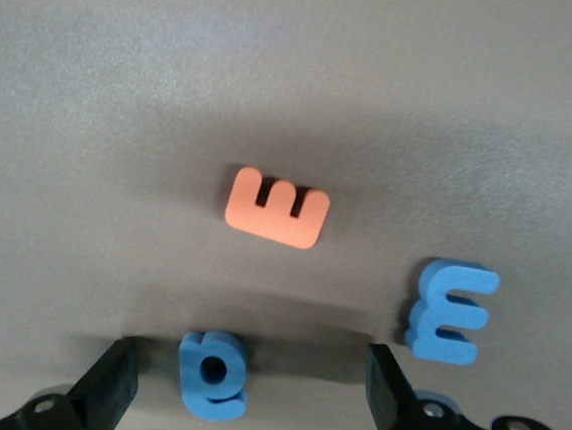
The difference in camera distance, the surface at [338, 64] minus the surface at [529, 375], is -3 cm.
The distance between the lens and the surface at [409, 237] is 14 cm.
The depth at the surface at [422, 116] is 13 cm.
